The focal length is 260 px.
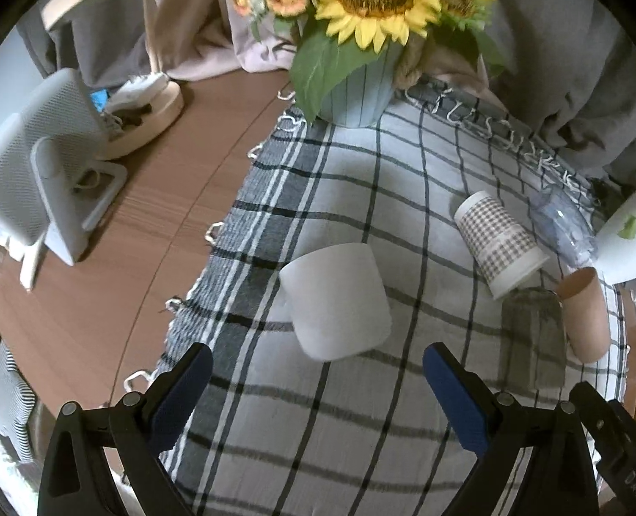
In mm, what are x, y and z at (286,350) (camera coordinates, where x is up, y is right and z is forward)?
(-71, -25, 192)

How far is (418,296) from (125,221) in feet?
1.05

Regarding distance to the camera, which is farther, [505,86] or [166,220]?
[505,86]

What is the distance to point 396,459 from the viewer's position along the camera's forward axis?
6.20 inches

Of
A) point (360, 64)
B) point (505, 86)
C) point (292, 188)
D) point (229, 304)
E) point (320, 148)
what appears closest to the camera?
point (360, 64)

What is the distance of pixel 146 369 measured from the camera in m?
0.18

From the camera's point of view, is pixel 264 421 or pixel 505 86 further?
pixel 505 86

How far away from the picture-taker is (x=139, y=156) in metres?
0.28

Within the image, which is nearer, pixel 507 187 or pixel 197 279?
pixel 197 279

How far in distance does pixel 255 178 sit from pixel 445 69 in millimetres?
358

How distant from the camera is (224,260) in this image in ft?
0.71

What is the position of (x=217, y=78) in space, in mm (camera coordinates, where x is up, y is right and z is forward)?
(338, -185, 374)

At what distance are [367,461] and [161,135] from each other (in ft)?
1.49

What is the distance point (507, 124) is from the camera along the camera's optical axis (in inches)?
12.27

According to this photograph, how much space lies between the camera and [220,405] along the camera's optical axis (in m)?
0.17

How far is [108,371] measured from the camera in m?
0.17

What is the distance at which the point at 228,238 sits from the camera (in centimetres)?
22.9

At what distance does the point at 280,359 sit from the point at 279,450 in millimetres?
76

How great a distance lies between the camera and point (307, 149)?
28.4 cm

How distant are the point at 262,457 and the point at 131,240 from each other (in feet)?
0.81

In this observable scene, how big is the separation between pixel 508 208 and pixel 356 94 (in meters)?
0.24

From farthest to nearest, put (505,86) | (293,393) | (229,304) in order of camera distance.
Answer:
(505,86) → (229,304) → (293,393)

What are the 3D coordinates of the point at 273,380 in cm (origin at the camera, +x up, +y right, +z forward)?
(-9.4, -3.4, 18.1)
